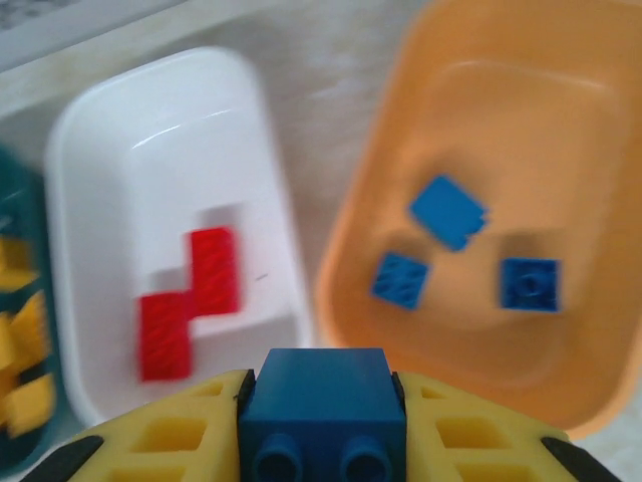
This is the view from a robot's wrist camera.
### Nearer to camera: the spot at pixel (521, 165), or the spot at pixel (153, 267)?
the spot at pixel (521, 165)

### Estimate how far from the lens the spot at pixel (196, 59) is. Don't use digits.
twenty-seven centimetres

### how far is it the spot at pixel (444, 193) to the spot at pixel (150, 254)
Don't use digits.
twenty-three centimetres

### What is the direct line distance between the spot at pixel (41, 408) and the spot at pixel (153, 267)? Don't use digits.
thirteen centimetres

### Tell me the distance from the viewpoint to the spot at pixel (41, 408). Don't use digits.
twenty-nine centimetres

### From where this photo was taken, how far away is the spot at pixel (637, 293)? Don't use digits.
twenty centimetres

### Measured from the camera, is the spot at pixel (444, 193) farther than the spot at pixel (150, 254)? True or false?
false

